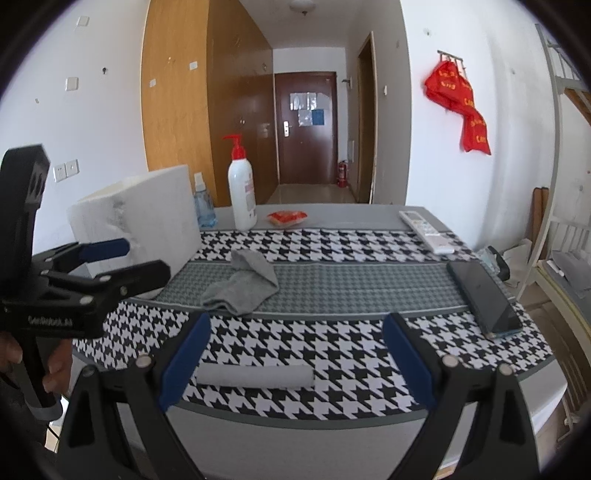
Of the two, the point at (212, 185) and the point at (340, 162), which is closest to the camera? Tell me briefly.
The point at (212, 185) is closest.
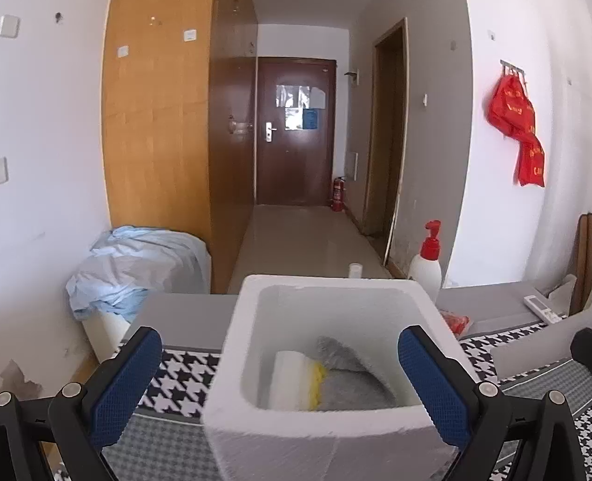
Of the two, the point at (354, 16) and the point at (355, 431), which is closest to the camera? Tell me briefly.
The point at (355, 431) is closest.
